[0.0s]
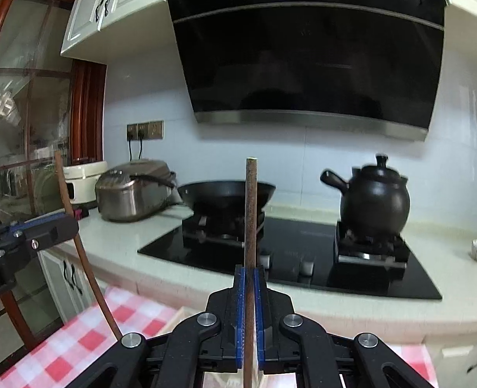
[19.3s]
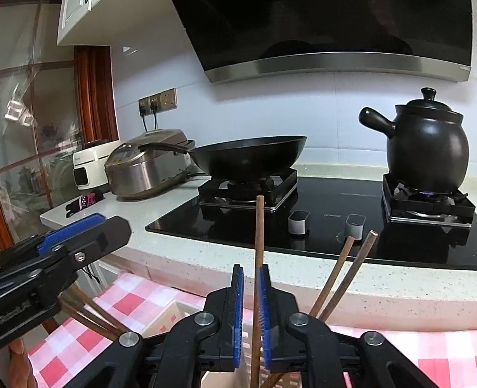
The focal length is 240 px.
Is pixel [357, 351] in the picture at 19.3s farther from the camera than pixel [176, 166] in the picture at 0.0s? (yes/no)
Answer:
No.
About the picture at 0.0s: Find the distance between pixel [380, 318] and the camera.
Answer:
Approx. 0.348 meters.
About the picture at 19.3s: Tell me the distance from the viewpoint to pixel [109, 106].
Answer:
Approx. 1.187 meters.
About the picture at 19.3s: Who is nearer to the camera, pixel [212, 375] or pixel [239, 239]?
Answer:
Pixel [212, 375].
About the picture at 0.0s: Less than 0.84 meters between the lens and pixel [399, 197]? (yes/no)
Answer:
Yes.
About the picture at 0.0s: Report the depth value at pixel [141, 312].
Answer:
Approx. 0.504 meters.
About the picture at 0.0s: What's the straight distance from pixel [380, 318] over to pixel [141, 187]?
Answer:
Approx. 0.846 meters.
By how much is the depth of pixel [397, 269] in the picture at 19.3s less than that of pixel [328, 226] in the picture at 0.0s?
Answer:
0.549 meters.
